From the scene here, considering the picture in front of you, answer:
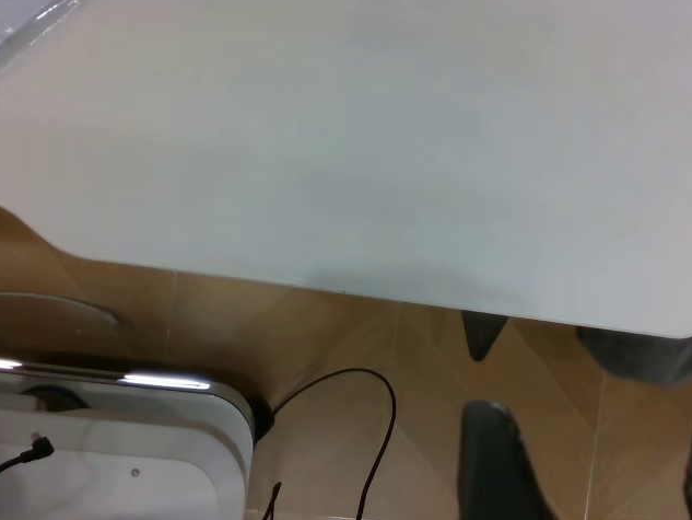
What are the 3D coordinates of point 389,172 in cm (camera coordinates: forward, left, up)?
(40.7, -2.7, 5.4)

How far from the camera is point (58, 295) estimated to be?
1195mm

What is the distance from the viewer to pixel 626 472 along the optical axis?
4.327 ft

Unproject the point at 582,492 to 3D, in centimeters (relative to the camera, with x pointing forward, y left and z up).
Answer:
(131.0, -46.0, -45.3)

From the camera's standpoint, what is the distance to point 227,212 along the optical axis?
39.7cm

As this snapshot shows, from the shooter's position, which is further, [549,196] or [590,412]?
[590,412]

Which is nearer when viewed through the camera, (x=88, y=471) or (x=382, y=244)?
(x=382, y=244)

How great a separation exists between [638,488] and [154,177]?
1262 mm

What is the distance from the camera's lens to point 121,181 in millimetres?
390

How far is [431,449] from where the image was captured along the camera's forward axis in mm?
1276

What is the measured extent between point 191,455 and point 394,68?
0.561 metres

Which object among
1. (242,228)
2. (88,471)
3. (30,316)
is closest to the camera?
(242,228)

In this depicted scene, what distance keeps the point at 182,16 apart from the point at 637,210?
0.302m

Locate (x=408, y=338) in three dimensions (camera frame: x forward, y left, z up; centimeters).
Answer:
(126.4, -11.8, -15.0)

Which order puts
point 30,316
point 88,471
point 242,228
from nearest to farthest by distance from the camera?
point 242,228
point 88,471
point 30,316

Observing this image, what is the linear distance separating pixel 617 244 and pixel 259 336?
886mm

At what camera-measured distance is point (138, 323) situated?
3.959 feet

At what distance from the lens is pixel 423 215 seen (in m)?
0.410

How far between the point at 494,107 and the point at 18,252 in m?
1.031

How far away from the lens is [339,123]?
402 mm

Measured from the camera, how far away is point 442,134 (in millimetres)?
409

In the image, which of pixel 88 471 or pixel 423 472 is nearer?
pixel 88 471

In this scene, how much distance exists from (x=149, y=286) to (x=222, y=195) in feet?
2.848
